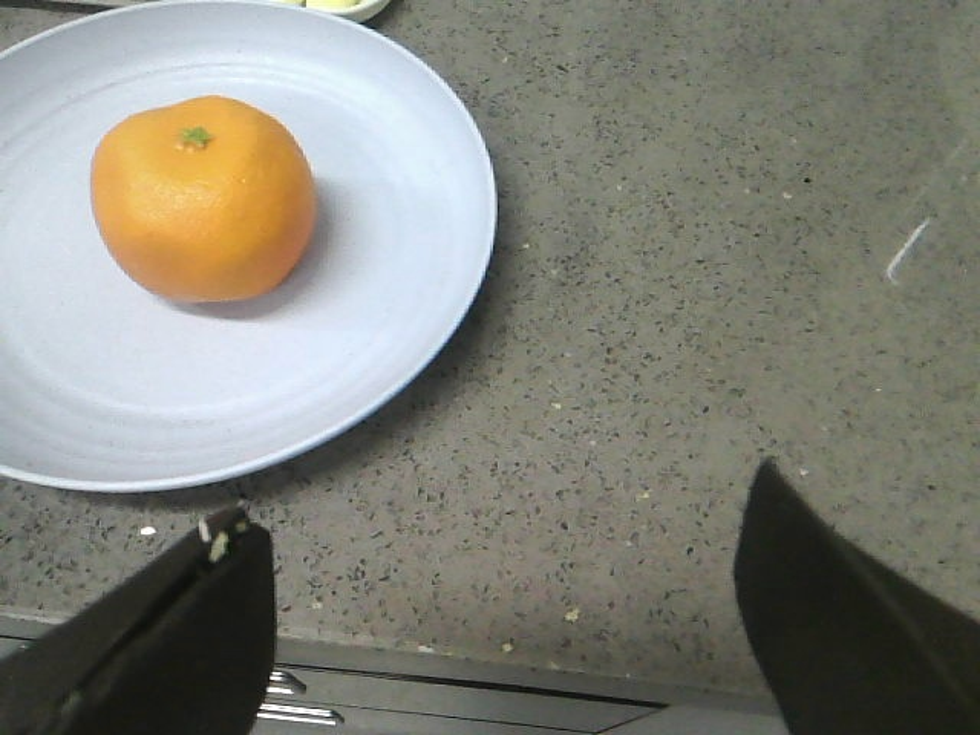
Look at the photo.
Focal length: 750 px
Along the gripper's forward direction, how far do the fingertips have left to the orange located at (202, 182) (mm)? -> 142 mm.
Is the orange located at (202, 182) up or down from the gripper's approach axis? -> Up.
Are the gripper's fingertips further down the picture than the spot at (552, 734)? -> No.
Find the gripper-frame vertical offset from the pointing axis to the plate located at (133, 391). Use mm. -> 35 mm down.
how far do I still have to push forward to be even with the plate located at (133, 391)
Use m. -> 0.143 m.
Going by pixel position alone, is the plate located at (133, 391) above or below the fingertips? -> Above.
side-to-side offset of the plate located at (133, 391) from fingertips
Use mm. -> 126 mm to the left.
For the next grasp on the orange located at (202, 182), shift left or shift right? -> Left.
